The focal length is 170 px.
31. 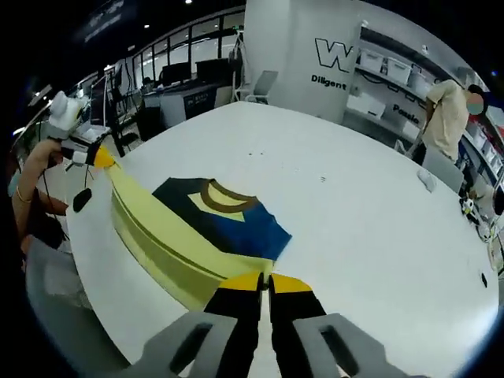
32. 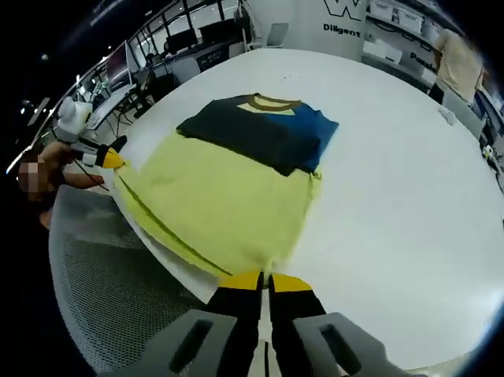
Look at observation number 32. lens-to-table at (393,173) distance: 23.0 cm
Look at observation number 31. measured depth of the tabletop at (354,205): 37.2 cm
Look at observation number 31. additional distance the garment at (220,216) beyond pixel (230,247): 4.5 cm
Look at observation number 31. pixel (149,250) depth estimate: 22.3 cm
